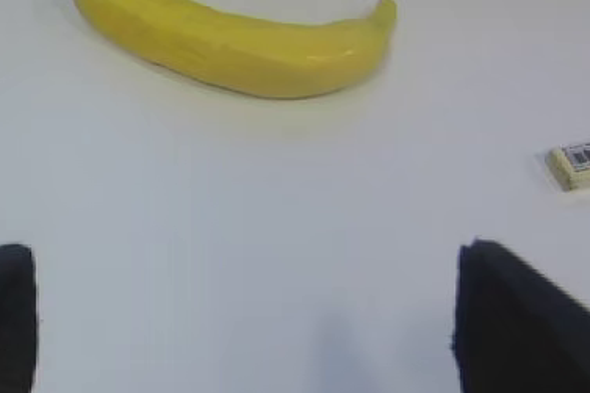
lateral correction for the banana located at <227, 36> (mm) = 6 to the left
the banana located at <227, 36> z distance from camera (mm) = 414
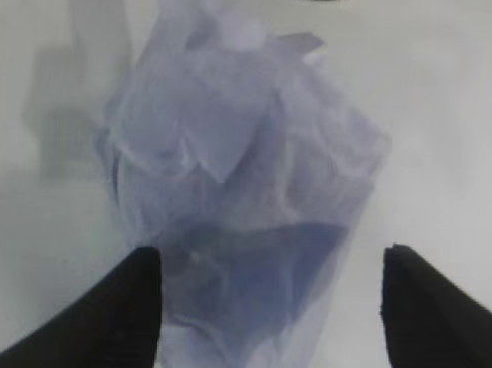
lateral correction for the waste paper located at <242, 198> (mm) = 7 to the left
the waste paper located at <242, 198> z distance from camera (mm) = 118
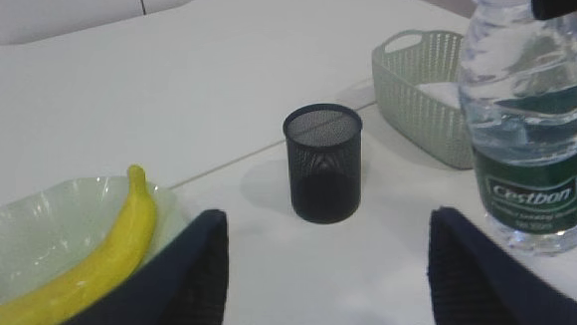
lateral correction for the banana located at <95, 264> (mm) = 206 to the left
the banana located at <95, 264> z distance from camera (mm) = 447
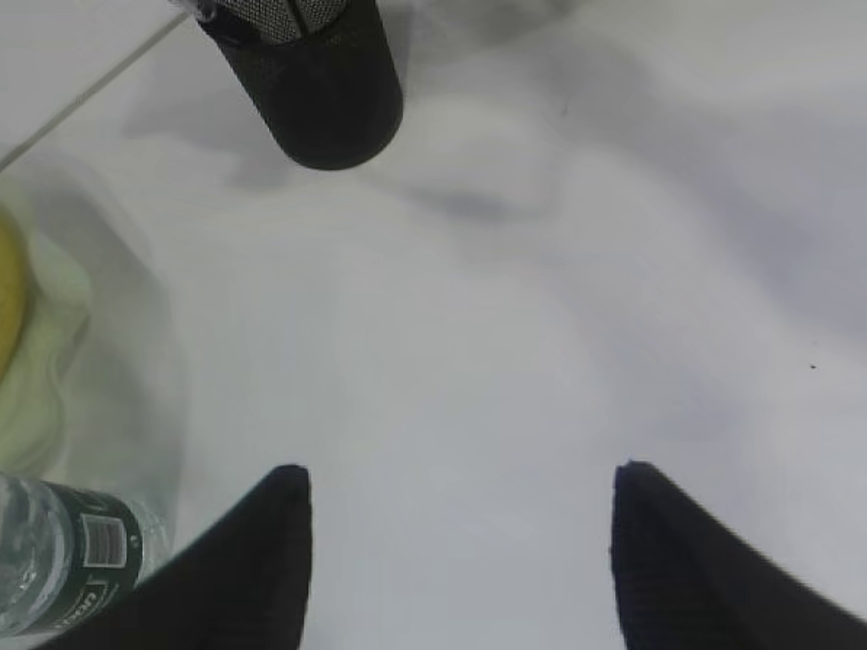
lateral correction for the holder located at <323, 73> (mm) = 61 to the left
the holder located at <323, 73> z distance from camera (mm) = 333
